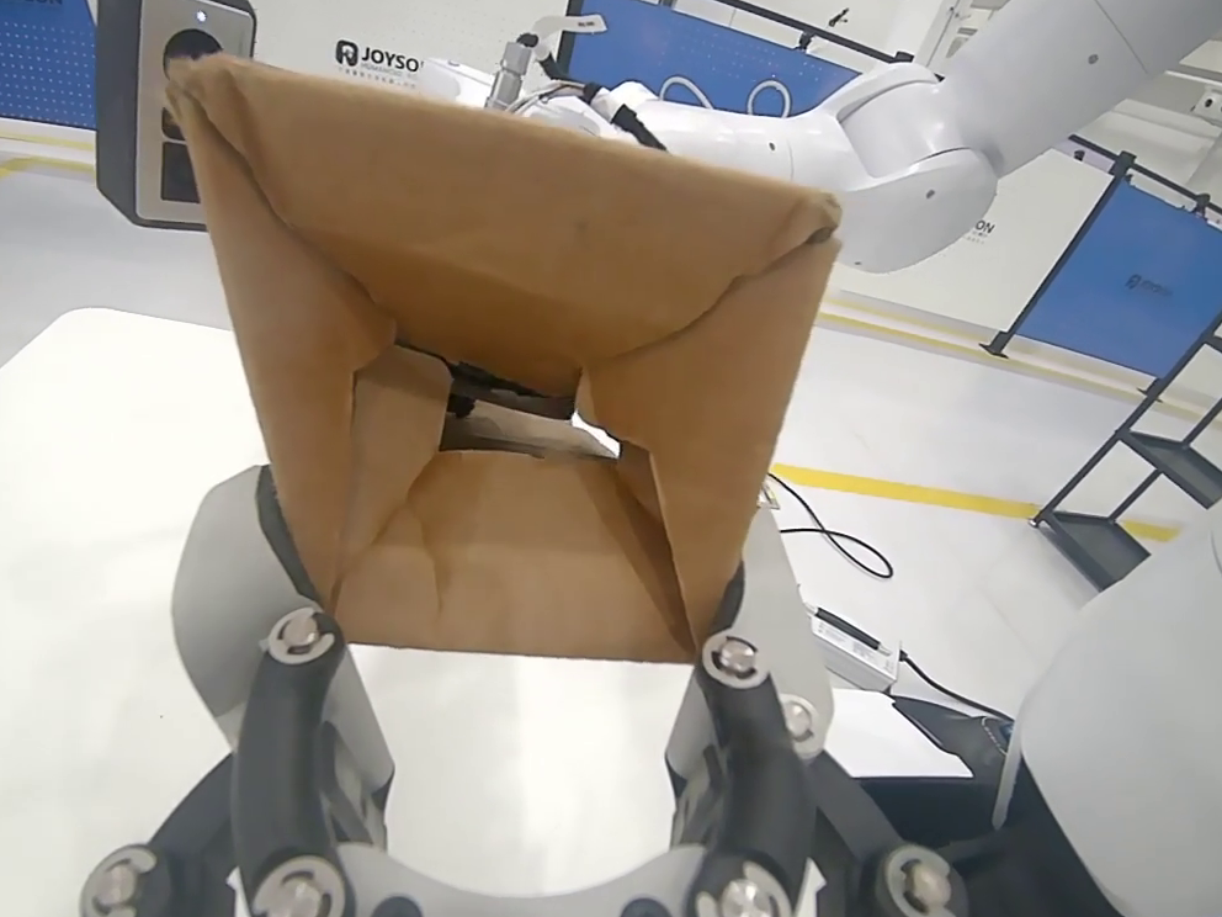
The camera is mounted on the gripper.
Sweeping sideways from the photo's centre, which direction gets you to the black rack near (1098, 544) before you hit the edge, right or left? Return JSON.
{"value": "right"}
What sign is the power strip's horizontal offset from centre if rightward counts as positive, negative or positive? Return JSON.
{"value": "positive"}
